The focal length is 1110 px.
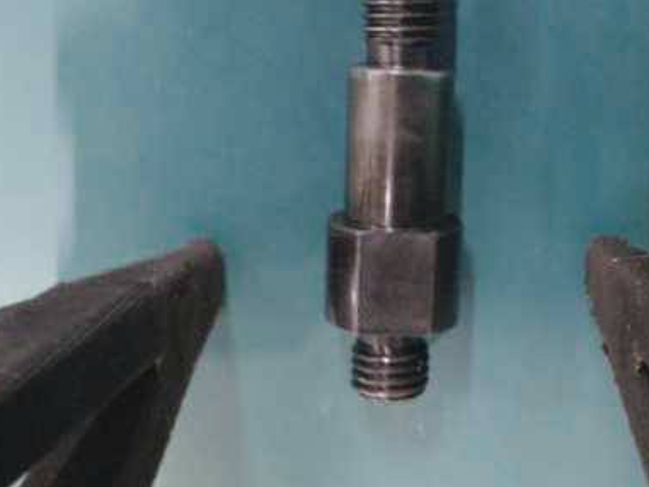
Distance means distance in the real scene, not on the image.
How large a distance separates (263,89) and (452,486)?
67mm

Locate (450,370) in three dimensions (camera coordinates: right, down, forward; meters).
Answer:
(0.019, 0.019, 0.163)

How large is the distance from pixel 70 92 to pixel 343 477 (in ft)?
0.230

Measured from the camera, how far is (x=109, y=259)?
0.162m

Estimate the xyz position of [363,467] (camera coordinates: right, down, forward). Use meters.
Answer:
(0.006, 0.034, 0.170)

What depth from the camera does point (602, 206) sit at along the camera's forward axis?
6.21 inches

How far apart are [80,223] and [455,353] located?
0.188 feet

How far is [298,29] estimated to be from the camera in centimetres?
15.3

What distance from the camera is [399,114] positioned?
140 millimetres

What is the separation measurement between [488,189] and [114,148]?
0.175 feet

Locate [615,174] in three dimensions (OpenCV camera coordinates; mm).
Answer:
(42, -10, 157)

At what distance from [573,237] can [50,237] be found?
75mm

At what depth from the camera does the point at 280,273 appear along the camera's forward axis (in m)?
0.161

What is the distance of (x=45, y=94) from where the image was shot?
157 millimetres

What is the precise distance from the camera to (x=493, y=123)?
15.4 cm

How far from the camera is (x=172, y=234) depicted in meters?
0.161

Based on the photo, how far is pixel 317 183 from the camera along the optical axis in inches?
6.19
